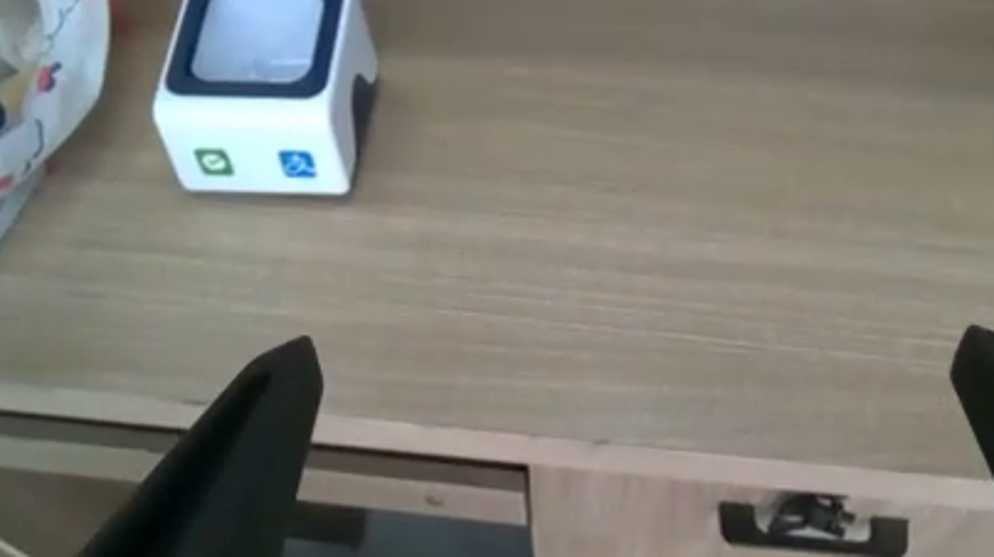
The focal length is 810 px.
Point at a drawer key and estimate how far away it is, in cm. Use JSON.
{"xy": [810, 526], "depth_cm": 45.2}
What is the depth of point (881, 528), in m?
0.461
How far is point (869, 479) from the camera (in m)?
0.397
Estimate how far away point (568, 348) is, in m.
0.418
